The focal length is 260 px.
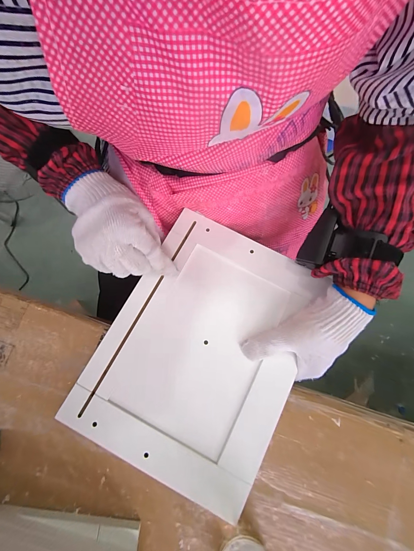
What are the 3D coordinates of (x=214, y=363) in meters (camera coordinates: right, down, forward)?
(0.008, 0.102, 0.300)

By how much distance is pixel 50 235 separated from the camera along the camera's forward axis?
1184 mm

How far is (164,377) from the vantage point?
29.3 cm

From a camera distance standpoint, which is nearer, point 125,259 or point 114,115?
point 114,115

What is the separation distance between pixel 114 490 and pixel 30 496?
8.8 cm

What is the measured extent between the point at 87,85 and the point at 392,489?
0.45 m

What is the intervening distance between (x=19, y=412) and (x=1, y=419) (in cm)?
1.9

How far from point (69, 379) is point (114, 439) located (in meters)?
0.09

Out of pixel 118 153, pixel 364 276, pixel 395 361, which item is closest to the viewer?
pixel 364 276

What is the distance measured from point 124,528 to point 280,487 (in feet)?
0.55

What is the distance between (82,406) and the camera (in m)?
0.28

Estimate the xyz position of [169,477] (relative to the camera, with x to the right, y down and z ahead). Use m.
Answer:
(-0.038, 0.207, 0.264)

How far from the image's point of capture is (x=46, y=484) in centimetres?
27.4

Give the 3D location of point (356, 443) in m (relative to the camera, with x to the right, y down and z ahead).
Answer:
(0.166, 0.186, 0.285)

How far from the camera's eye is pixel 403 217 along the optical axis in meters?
0.23

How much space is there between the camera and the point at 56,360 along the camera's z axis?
0.31 metres

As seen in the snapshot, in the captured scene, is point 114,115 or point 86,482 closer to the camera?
point 114,115

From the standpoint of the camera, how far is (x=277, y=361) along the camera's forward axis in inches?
11.76

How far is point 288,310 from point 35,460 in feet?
1.08

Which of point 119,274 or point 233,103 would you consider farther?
point 119,274

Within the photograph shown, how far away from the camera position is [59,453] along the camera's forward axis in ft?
0.92

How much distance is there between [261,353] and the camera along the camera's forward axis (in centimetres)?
29.1

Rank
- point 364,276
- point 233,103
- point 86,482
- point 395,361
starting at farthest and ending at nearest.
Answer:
point 395,361
point 86,482
point 364,276
point 233,103
